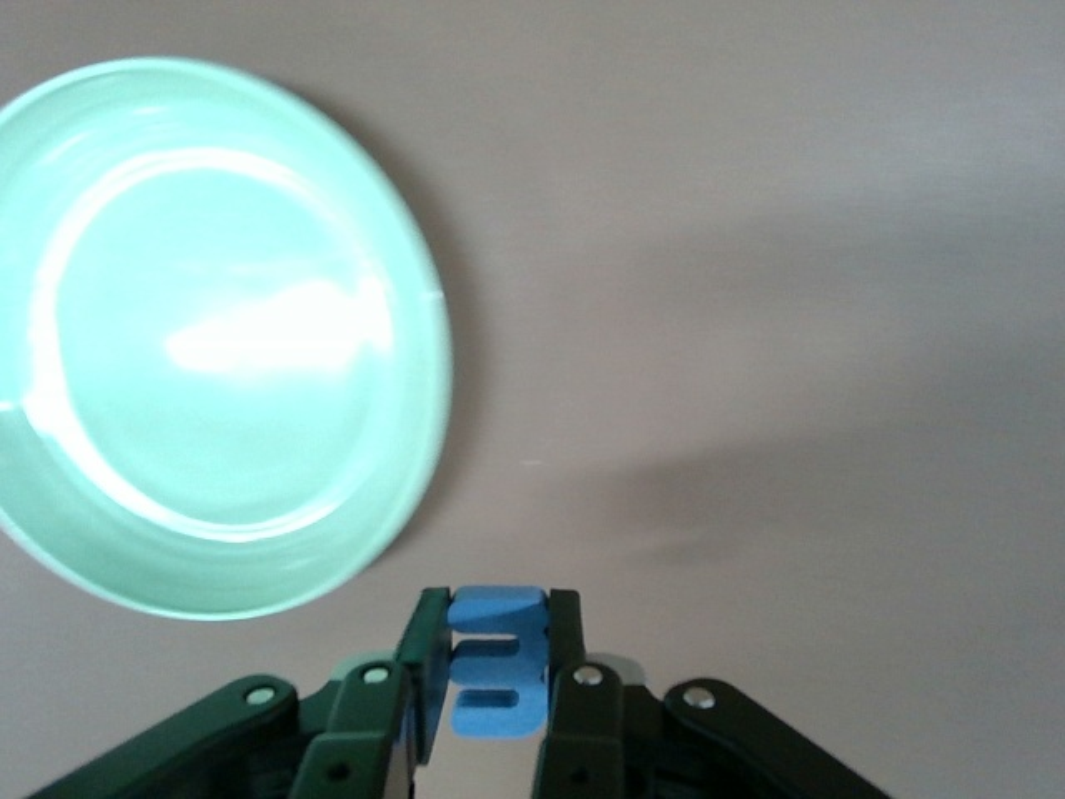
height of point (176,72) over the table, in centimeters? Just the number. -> 2.8
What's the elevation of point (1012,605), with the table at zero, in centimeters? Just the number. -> 0.0
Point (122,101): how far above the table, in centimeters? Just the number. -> 1.7
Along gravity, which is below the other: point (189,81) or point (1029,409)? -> point (1029,409)
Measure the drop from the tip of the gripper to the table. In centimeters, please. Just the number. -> 8.9
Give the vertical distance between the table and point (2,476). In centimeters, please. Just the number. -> 1.9
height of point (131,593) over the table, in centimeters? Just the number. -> 2.3
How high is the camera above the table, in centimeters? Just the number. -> 23.8
